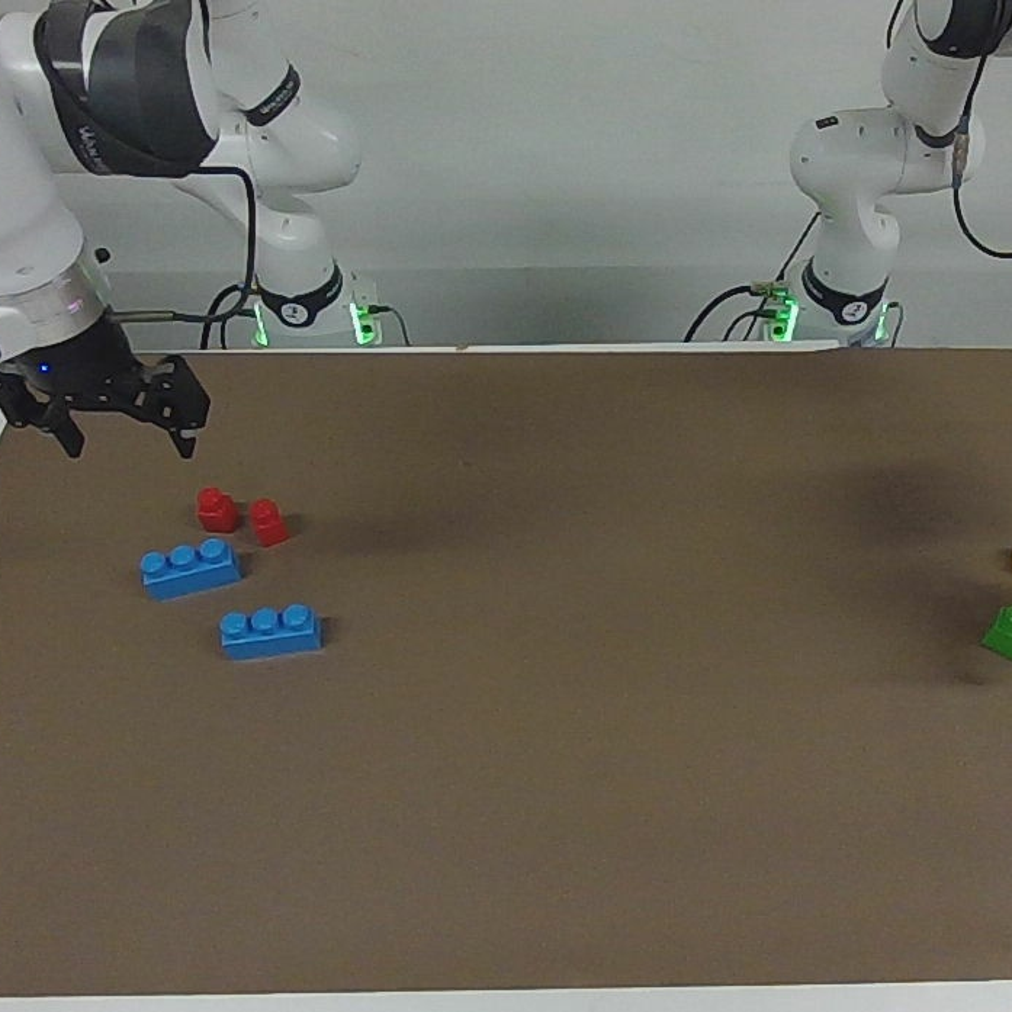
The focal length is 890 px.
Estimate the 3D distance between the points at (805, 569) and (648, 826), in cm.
35.7
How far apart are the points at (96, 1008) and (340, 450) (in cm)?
63.6
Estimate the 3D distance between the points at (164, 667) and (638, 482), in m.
0.578
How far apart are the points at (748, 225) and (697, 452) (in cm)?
89.9
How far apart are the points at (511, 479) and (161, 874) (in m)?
0.563
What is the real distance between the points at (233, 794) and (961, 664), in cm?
77.0
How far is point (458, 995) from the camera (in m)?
0.777
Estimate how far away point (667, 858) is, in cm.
85.2
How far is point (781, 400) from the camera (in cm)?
120.3
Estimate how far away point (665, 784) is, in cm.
89.1
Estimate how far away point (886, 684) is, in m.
0.961
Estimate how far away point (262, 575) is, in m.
1.022
